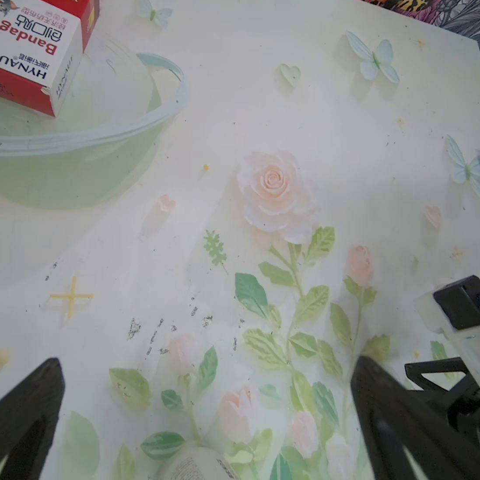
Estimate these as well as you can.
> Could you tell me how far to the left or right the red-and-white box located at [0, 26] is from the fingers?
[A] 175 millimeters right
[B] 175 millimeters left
B
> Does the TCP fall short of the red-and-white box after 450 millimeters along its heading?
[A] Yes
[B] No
B
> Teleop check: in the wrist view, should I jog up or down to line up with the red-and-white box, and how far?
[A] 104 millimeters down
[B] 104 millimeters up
B
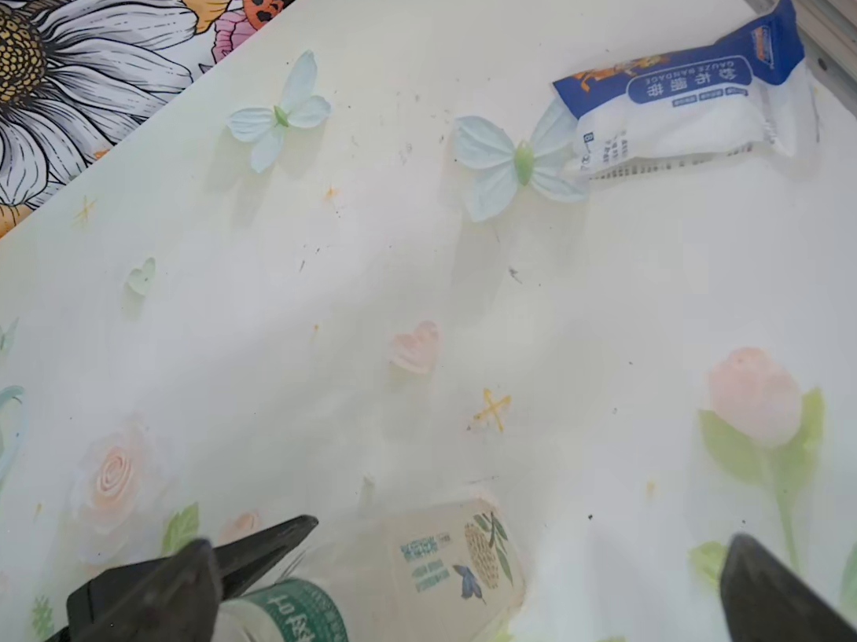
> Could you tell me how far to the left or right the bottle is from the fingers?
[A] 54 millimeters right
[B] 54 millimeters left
B
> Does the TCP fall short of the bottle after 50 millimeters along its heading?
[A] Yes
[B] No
B
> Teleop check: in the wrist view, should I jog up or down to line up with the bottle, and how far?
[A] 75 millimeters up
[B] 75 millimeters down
B
